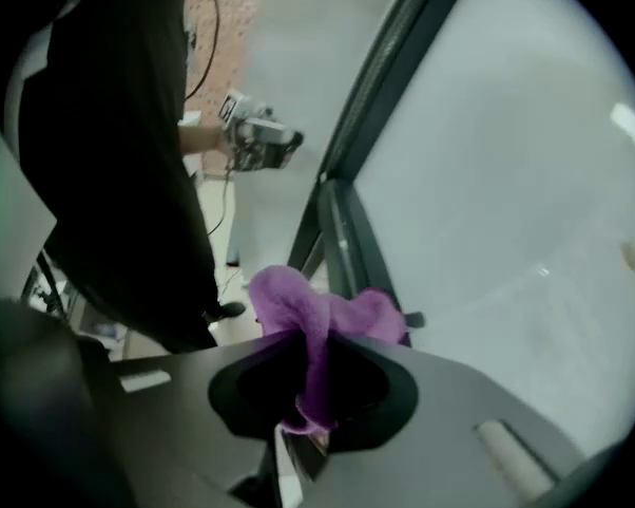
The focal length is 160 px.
is the camera less than 40 mm away from the spot at (258, 306)

No.

From this vantage point, how far off is the spot at (264, 161)? Reply in plain English.

Looks like 276 mm.

The spot at (352, 142) — depth? Reply in plain English.

Roughly 324 mm.

Which is nearer in depth, the spot at (422, 313) or the spot at (356, 150)? Reply in plain English.

The spot at (422, 313) is nearer.

